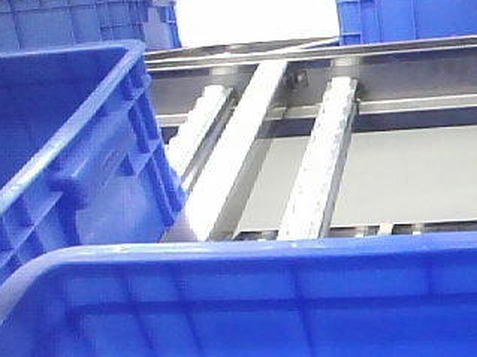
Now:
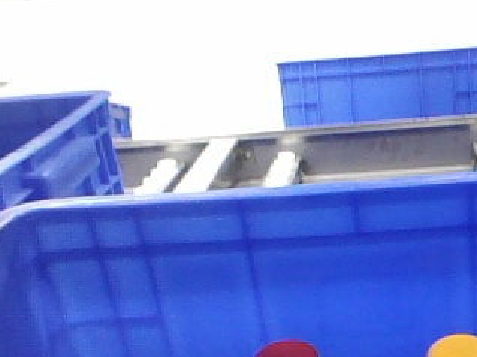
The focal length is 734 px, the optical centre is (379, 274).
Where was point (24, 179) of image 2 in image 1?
[52, 182]
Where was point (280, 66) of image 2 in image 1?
out of view
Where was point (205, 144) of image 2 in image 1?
[254, 66]
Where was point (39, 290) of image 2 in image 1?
[71, 347]
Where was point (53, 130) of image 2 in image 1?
[81, 113]
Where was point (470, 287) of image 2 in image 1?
out of view
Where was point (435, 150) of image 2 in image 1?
out of view
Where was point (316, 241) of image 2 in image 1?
[381, 301]
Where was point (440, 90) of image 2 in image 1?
out of view
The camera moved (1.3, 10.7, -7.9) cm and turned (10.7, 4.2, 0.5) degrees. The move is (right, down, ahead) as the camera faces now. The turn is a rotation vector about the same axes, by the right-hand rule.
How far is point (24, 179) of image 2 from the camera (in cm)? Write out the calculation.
Same point in image 1: (52, 182)
Lens distortion: small
Without the rotation = (52, 182) rotated by (-10.7, -4.2, -0.5) degrees = (-13, 322)
Shift in y = 322 - 179 = 143 px
Pixels from centre = 322 - 274 = 48 px
Depth = (focal length · move down - pixels from centre · move ahead) / shift = (734 · 10.7 - 48 · (-7.9)) / 143 = (7853.8 - (-379.2)) / 143 = 8233 / 143 = 57.6 cm
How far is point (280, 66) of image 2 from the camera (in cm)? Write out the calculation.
Same point in image 1: out of view, so can't triangulate
Depth by eye ≈ 150.8 cm
